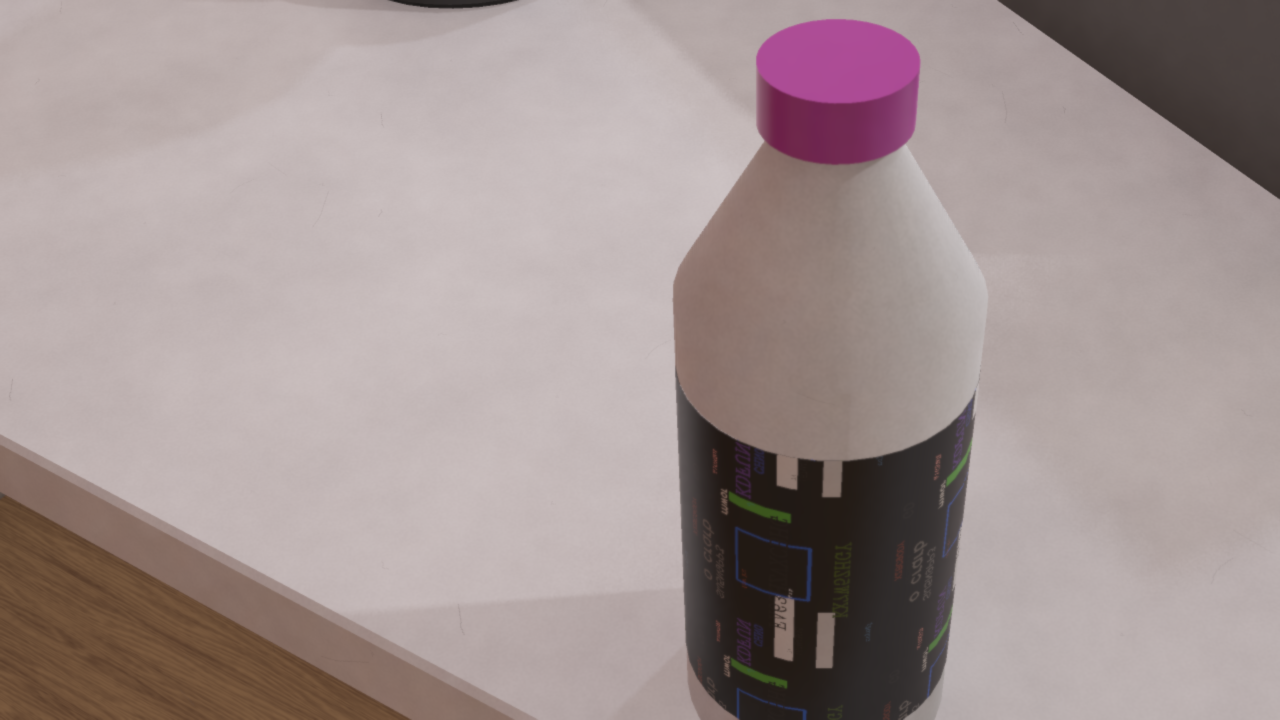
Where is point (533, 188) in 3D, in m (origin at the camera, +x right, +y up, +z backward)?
(-0.038, 0.060, -0.589)

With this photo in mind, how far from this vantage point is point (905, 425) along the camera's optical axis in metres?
0.33

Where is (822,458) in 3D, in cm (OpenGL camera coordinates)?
(3.6, -1.9, -32.8)

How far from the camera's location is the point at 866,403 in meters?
0.32

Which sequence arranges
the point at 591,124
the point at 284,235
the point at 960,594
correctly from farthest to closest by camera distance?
the point at 591,124 → the point at 284,235 → the point at 960,594

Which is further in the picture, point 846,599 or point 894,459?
point 846,599

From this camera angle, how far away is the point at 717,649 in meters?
0.38

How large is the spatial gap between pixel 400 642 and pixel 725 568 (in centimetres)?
11.2

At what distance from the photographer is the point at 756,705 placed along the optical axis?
0.38 m

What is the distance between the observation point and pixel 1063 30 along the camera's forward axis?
643 millimetres

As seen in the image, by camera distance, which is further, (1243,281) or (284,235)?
(284,235)

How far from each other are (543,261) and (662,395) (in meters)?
0.08

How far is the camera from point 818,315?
31.4 centimetres

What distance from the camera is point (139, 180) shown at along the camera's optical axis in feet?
1.98

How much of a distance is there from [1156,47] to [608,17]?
216 mm

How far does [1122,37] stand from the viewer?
0.61 meters

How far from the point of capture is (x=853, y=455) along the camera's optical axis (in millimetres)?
327

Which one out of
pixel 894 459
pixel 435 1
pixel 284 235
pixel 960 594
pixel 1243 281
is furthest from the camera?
pixel 435 1

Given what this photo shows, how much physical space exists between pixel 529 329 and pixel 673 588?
4.68 inches

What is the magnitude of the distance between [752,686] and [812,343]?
10.2 cm

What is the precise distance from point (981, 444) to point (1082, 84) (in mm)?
204

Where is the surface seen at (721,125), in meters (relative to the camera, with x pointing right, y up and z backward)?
(0.030, 0.086, -0.614)
